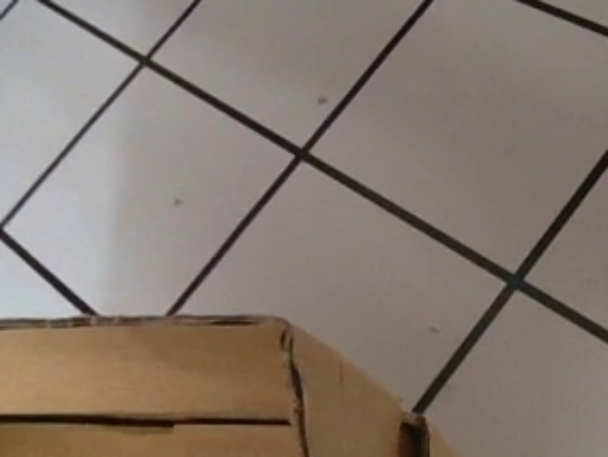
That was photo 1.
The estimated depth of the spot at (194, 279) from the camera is 32.6 centimetres.
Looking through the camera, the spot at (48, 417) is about 12.8 centimetres away.
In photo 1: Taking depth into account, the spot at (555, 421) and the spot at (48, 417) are 17.8 centimetres apart.
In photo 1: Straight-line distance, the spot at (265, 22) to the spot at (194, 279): 12.2 centimetres.
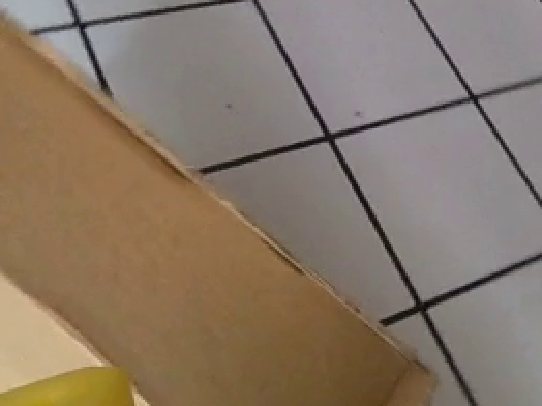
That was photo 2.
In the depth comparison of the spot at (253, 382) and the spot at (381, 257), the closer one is the spot at (253, 382).
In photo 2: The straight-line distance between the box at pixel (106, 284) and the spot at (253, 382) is 4.2 centimetres.
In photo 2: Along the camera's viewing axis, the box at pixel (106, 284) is 20.1 centimetres out.
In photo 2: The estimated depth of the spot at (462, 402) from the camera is 37.5 centimetres.
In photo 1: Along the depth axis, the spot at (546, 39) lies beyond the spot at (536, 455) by 6.5 centimetres.
